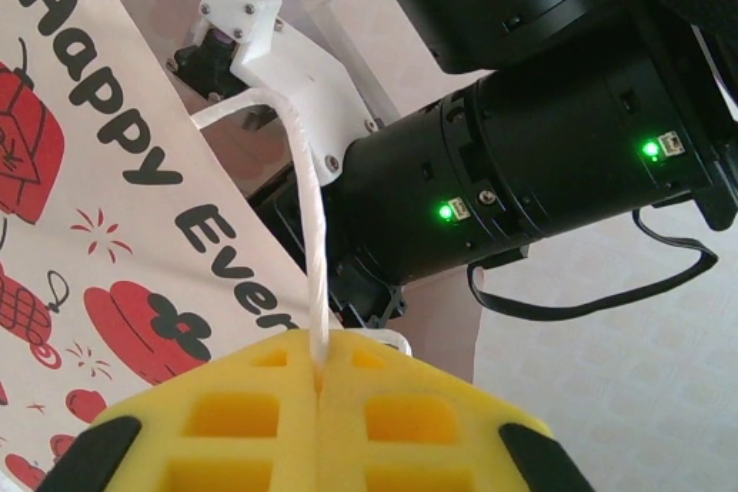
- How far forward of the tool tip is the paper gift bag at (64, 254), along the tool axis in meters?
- 0.089 m
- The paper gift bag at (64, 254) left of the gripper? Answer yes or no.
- yes
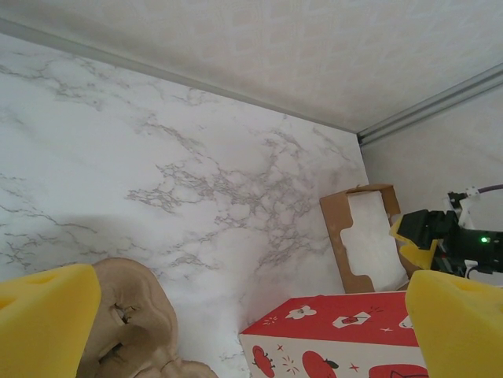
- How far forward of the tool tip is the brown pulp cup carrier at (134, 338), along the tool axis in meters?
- 0.107 m
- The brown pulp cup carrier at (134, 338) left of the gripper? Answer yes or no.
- yes
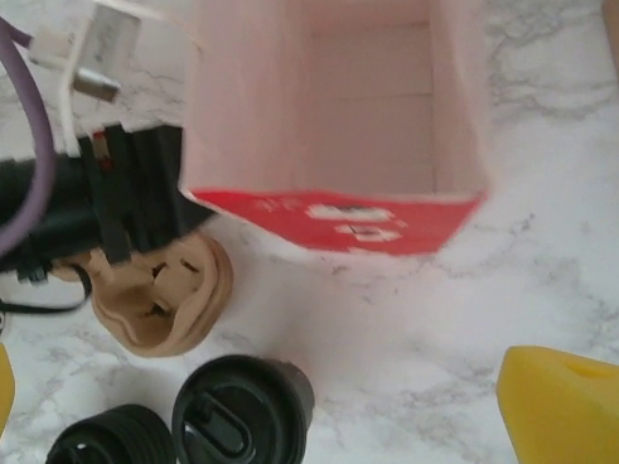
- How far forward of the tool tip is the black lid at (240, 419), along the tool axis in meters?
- 0.141 m
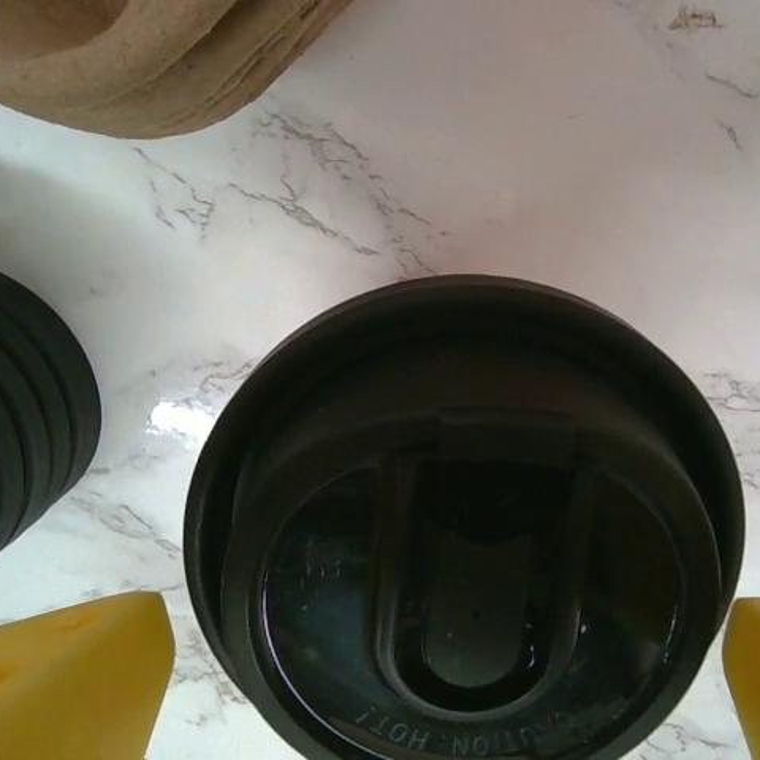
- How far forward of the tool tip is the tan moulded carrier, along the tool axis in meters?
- 0.042 m
